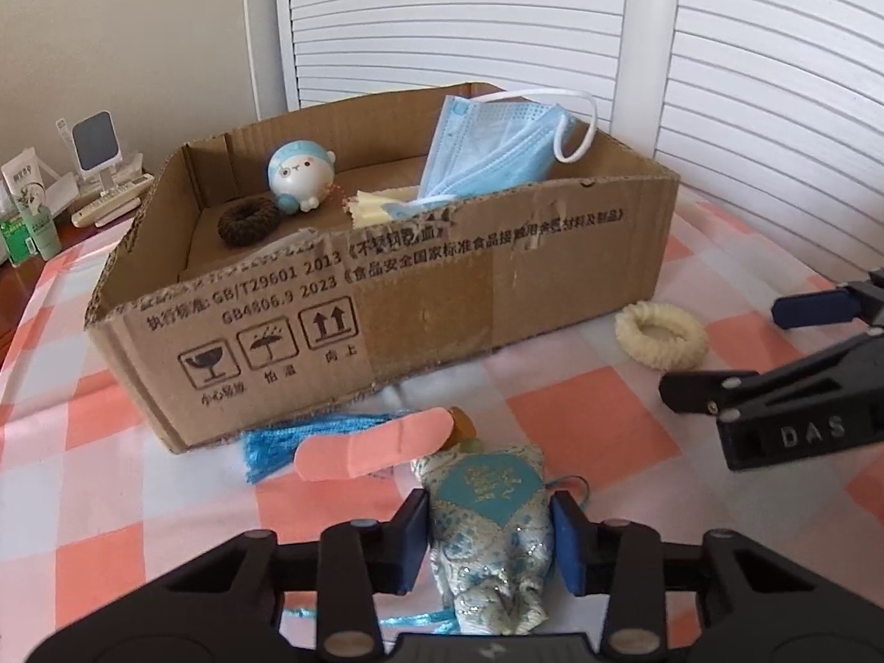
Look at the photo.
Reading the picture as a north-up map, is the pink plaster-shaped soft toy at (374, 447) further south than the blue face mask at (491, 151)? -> Yes.
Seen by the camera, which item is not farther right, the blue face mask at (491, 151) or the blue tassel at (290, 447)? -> The blue tassel.
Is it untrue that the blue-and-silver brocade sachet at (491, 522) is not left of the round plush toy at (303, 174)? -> No.
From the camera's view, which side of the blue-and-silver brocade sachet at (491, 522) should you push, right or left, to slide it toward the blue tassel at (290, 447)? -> Right.
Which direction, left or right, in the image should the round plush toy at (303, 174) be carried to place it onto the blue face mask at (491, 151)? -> Right.
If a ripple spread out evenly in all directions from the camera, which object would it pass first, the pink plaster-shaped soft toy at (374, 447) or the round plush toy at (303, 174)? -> The pink plaster-shaped soft toy.
